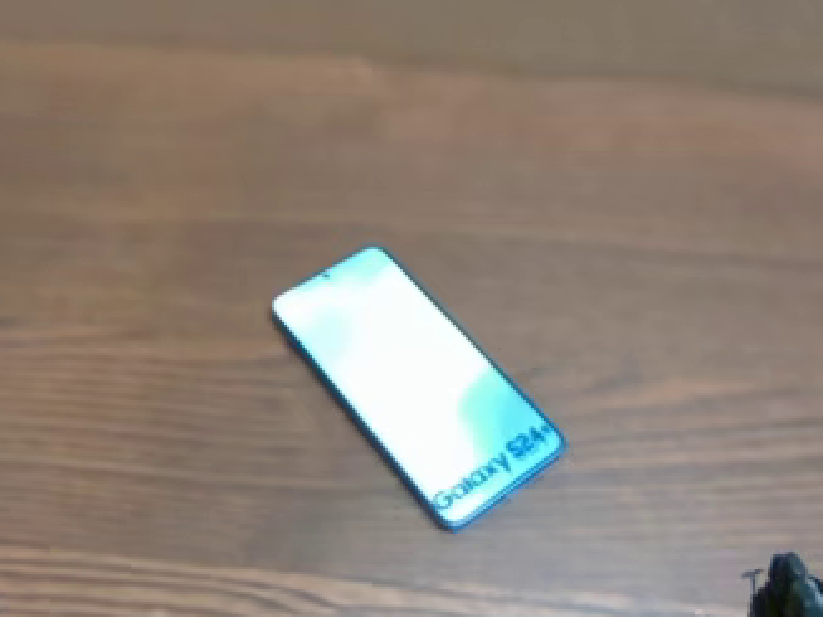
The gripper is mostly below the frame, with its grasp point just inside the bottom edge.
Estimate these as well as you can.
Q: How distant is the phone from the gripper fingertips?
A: roughly 307 mm
